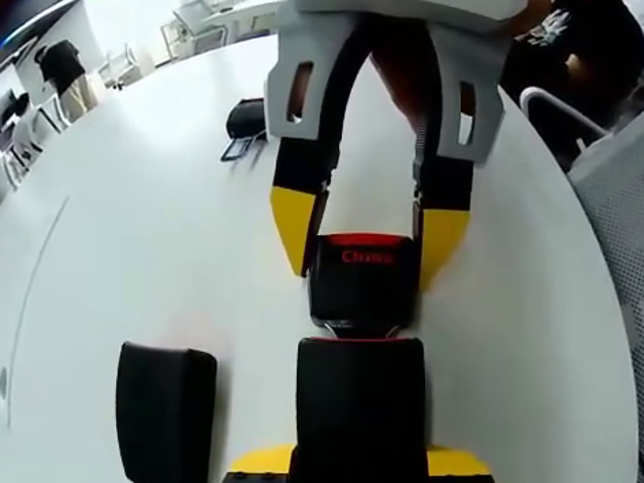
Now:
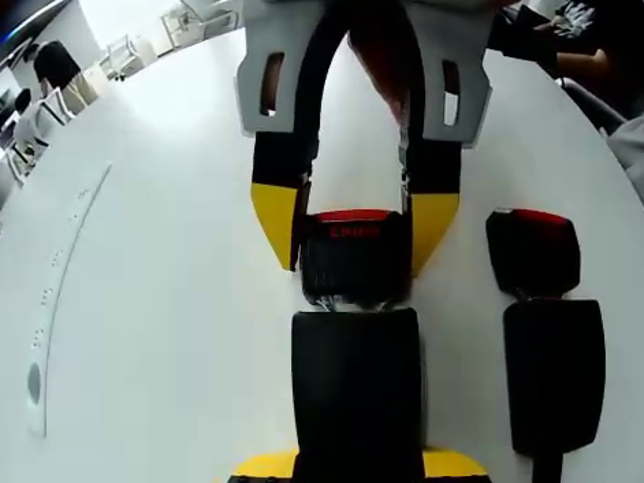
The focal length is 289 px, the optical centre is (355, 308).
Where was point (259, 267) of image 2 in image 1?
[125, 296]
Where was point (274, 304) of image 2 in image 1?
[128, 328]
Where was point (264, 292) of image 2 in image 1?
[125, 317]
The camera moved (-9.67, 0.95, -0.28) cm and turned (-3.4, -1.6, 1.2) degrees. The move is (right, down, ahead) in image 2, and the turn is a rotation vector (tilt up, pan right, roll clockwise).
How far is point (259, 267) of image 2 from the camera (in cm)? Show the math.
Match in image 1: (125, 296)
Lens distortion: too large to triangulate
Estimated depth: about 15.7 cm
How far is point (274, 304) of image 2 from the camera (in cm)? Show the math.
Match in image 1: (128, 328)
Lens distortion: too large to triangulate
Estimated depth: about 15.0 cm
